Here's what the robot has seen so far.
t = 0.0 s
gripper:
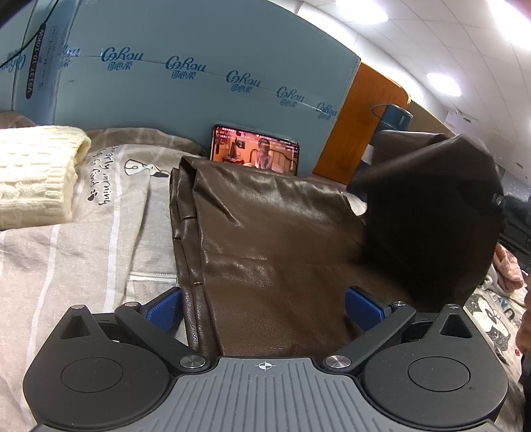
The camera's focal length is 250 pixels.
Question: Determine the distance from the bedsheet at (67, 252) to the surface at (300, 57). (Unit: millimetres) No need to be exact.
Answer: ~373 millimeters

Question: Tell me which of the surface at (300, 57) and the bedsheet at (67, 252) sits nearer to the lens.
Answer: The bedsheet at (67, 252) is the nearer one.

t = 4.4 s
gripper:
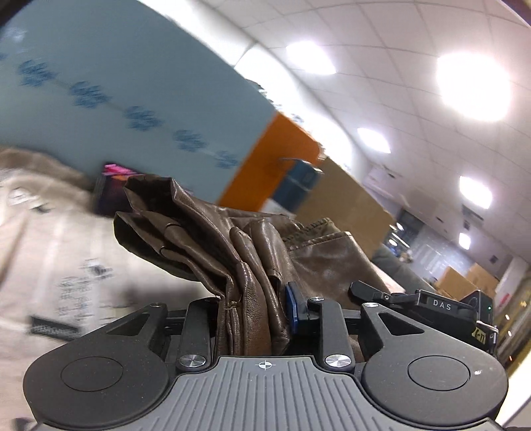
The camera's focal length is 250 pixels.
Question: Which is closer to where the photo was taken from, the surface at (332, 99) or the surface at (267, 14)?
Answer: The surface at (267, 14).

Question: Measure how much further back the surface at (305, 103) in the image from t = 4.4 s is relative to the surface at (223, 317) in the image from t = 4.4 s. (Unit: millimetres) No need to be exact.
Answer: The surface at (305, 103) in the image from t = 4.4 s is 4040 millimeters farther back.

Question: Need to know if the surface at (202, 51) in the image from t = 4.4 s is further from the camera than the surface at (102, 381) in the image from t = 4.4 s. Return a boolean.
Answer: True

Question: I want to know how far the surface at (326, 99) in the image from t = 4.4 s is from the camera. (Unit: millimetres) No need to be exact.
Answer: About 3996 millimeters from the camera.

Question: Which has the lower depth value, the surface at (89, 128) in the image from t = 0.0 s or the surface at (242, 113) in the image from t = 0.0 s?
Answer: The closer one is the surface at (89, 128) in the image from t = 0.0 s.

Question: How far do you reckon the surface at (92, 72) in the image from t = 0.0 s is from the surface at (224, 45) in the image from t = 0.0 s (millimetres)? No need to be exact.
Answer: Somewhere around 167 millimeters.

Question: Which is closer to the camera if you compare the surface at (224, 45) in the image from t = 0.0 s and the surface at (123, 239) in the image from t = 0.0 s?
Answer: The surface at (123, 239) in the image from t = 0.0 s, by the look of it.

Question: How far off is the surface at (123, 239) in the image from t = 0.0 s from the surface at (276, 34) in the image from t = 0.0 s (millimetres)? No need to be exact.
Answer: approx 320 millimeters

